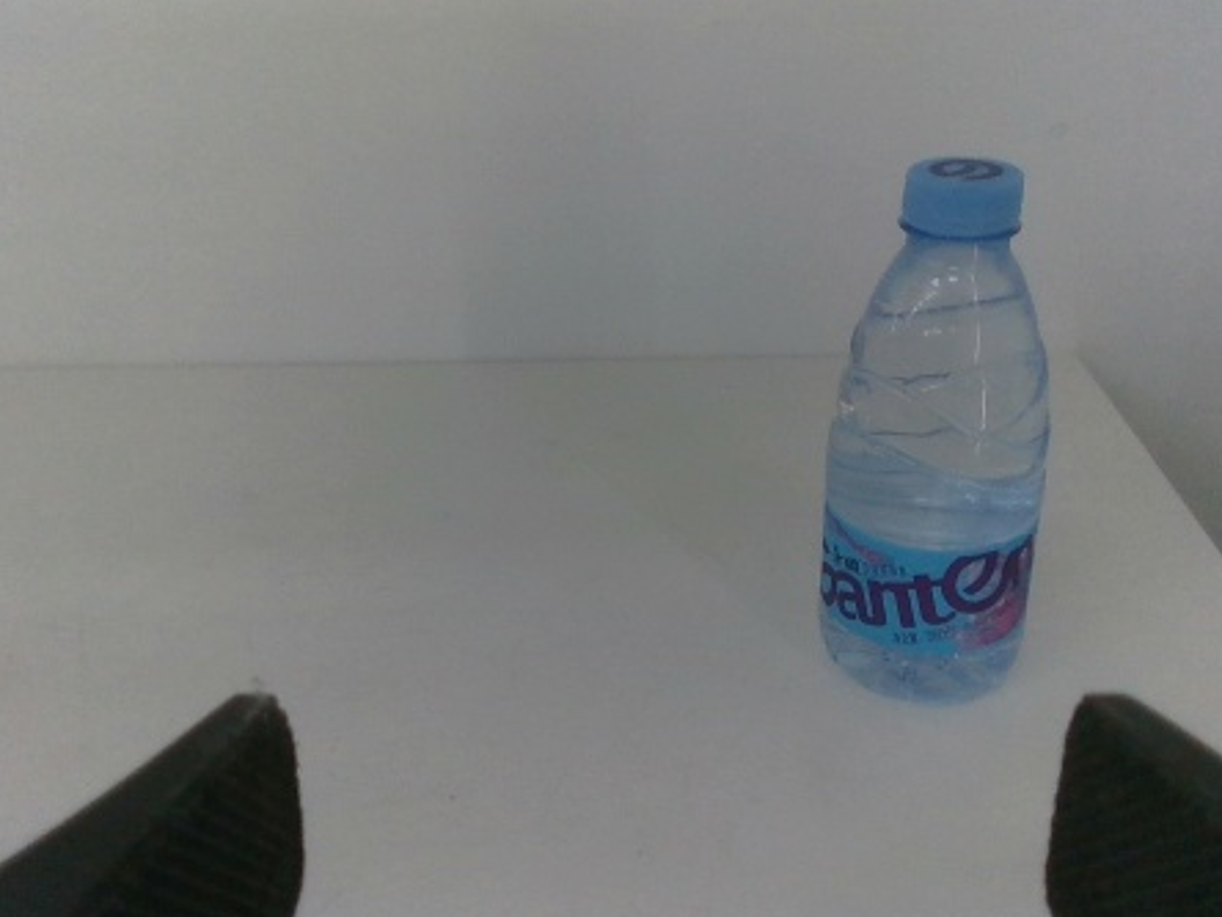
In pixel coordinates with the origin at the top-left and y increasing downward, which has the larger y value: the bottle @ (945, 419) or the blue cap @ (961, 191)?

the bottle

Moving sideways at a steady speed, the bottle @ (945, 419) would exit the picture quickest by heading which way, left or right?

right

In the picture, is moving to the bottle @ (945, 419) from the centre a move away from or towards the right edge?

towards

Would recording the width of the blue cap @ (961, 191) in place of the width of the bottle @ (945, 419) overestimate or underestimate the true width of the bottle @ (945, 419)?

underestimate

A scanner reads this picture one horizontal line at a time, beginning with the top line. Which of the bottle @ (945, 419) or the blue cap @ (961, 191) does it reach first?

the blue cap

